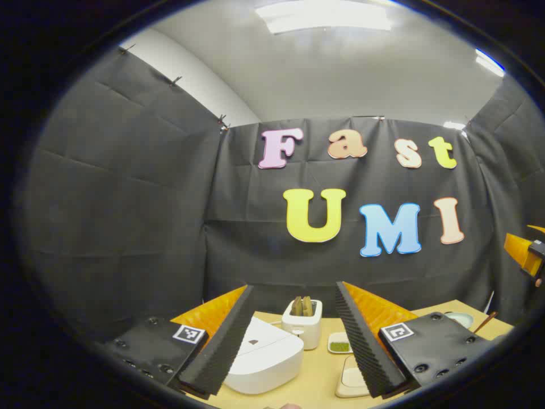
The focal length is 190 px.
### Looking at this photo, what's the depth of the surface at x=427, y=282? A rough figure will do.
approximately 609 mm

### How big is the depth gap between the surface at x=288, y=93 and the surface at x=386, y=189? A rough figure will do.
approximately 1352 mm

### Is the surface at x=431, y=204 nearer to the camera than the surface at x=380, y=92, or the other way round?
the surface at x=431, y=204

